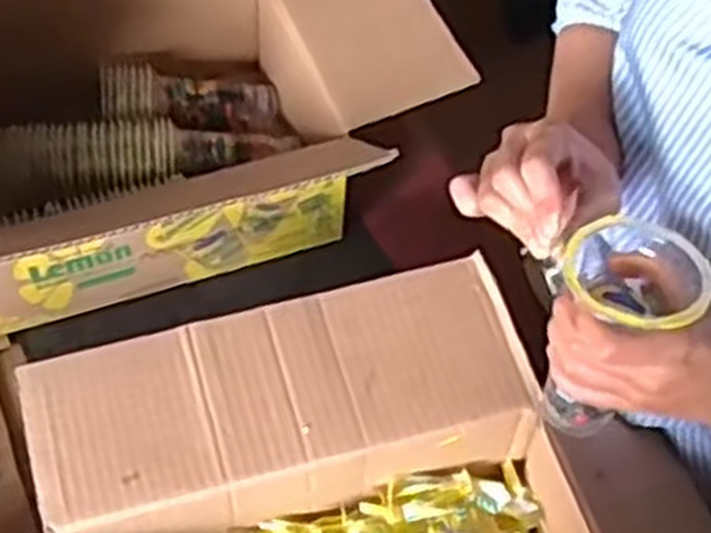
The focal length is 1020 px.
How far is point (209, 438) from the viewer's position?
65.0cm

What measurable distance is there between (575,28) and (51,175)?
442 mm

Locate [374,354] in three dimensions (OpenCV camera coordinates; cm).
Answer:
(1.2, 6.0, 68.6)

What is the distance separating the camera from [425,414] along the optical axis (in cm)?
67.0

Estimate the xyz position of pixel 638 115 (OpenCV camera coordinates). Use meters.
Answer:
(0.166, -0.088, 0.628)

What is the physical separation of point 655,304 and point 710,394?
0.055 meters

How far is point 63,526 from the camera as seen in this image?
2.023 feet

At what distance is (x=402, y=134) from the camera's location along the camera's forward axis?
3.241ft

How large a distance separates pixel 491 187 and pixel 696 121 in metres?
0.130

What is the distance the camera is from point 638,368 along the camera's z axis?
507 mm

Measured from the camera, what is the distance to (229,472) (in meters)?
0.646

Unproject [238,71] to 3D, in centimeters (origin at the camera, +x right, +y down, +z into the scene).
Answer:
(-11.9, -19.4, 104.0)

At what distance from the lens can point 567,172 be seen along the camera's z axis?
562 mm

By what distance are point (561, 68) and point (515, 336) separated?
0.610 feet

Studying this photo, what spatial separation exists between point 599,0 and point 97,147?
1.422 ft

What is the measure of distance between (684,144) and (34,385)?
0.425 meters

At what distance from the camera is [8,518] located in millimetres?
764

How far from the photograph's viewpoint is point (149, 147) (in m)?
0.903
